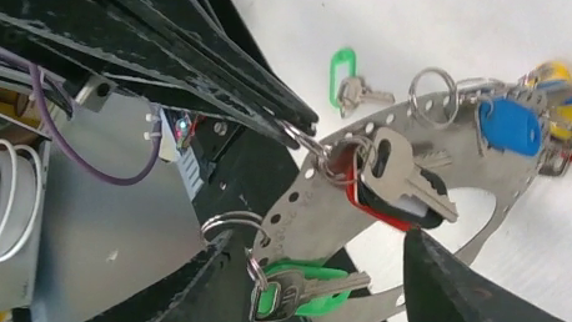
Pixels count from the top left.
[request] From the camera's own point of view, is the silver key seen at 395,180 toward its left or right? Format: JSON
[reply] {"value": "right"}
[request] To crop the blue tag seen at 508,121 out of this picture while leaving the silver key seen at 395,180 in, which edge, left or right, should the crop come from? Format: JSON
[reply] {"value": "right"}
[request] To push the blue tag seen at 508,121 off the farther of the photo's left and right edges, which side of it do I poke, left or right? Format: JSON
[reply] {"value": "right"}
